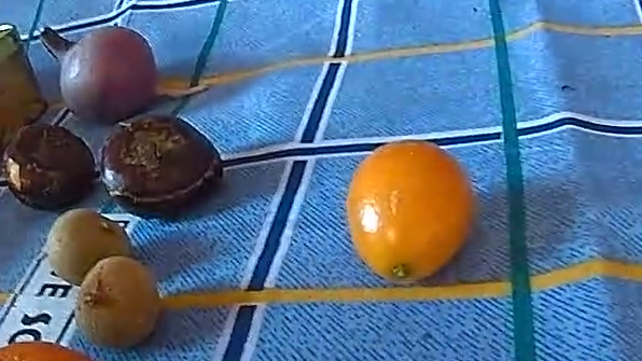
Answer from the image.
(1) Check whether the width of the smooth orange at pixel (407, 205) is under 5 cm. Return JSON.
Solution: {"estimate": true}
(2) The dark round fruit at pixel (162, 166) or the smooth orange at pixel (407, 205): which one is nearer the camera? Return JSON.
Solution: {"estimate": "smooth orange"}
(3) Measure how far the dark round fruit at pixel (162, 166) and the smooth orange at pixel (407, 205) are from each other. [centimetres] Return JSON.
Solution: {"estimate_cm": 9.8}
